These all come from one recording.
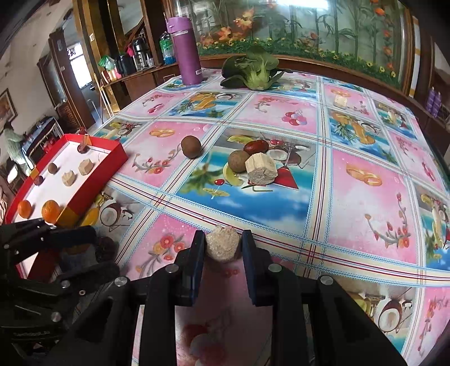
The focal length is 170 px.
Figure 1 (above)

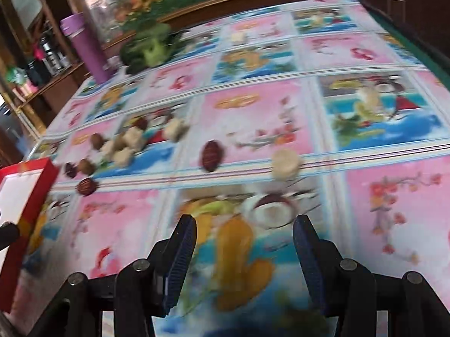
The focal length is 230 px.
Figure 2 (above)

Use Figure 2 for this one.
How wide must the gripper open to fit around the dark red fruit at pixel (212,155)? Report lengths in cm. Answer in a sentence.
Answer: It measures about 2.2 centimetres.
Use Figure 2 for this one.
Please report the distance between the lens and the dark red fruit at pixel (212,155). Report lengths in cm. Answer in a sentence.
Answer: I'd estimate 21.1 centimetres.
